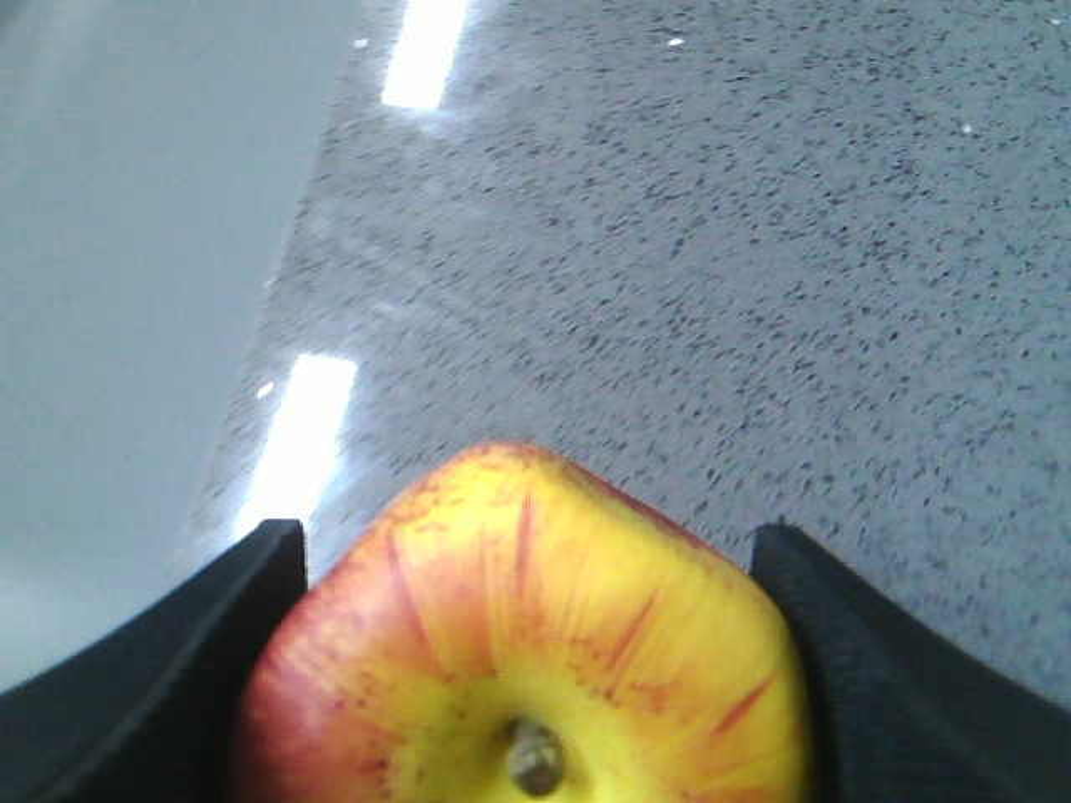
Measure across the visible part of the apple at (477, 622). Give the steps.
Actual size ≈ 5.4 cm
Edge pixels: (283, 622), (784, 622)
Apparent size = 784 - 283 = 501 px
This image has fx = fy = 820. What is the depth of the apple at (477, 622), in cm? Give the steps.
Depth = focal length · actual size / apparent size = 820 · 5.4 / 501 = 8.8 cm
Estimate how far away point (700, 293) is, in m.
0.273
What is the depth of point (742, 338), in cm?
26.5
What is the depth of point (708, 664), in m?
0.084
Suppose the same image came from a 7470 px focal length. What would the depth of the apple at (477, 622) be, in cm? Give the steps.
Depth = focal length · actual size / apparent size = 7470 · 5.4 / 501 = 80.5 cm
